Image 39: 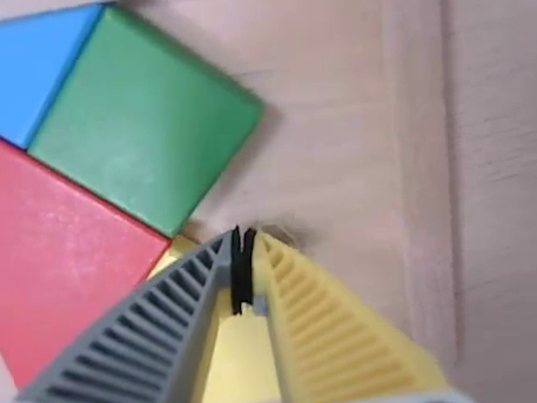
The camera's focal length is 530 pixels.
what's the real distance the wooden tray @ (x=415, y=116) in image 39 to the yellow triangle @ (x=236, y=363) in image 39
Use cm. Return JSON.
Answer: {"estimate_cm": 8.2}
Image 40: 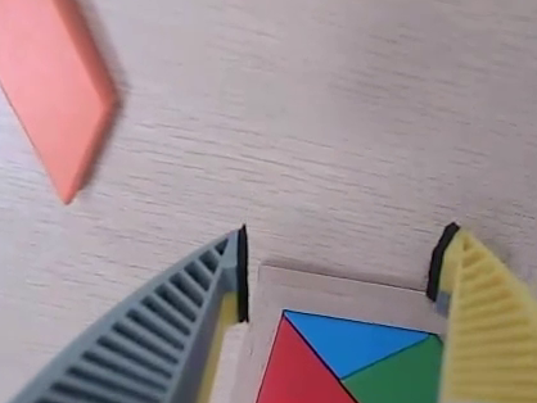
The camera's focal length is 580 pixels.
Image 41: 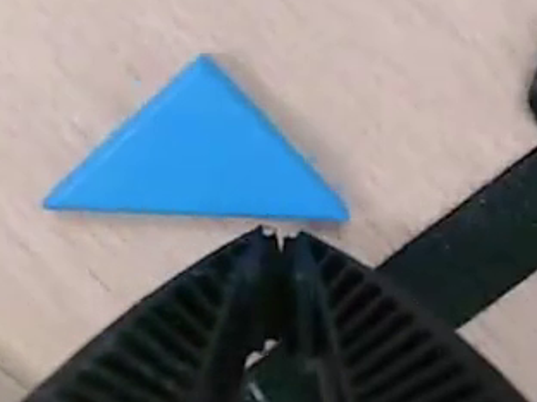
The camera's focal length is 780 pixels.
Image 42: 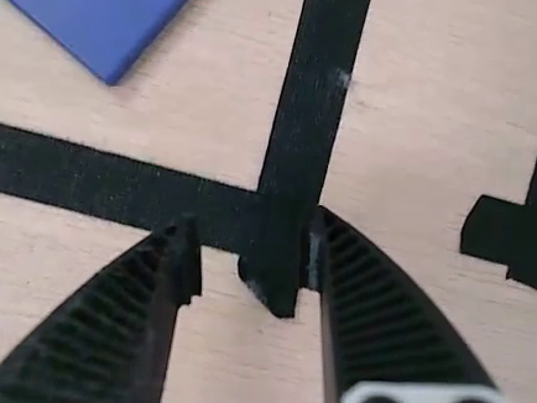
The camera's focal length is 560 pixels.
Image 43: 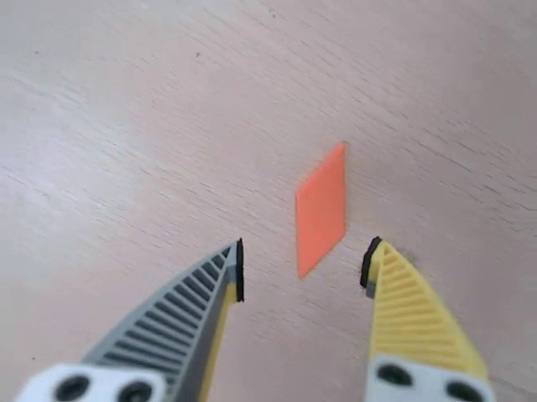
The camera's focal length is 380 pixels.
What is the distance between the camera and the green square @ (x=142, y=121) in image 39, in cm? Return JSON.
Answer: {"estimate_cm": 11.6}
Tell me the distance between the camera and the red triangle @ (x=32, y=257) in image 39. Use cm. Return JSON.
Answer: {"estimate_cm": 13.3}
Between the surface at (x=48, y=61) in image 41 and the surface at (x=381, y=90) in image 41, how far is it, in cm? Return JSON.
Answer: {"estimate_cm": 5.3}
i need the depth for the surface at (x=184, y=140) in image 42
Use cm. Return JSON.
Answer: {"estimate_cm": 15.8}
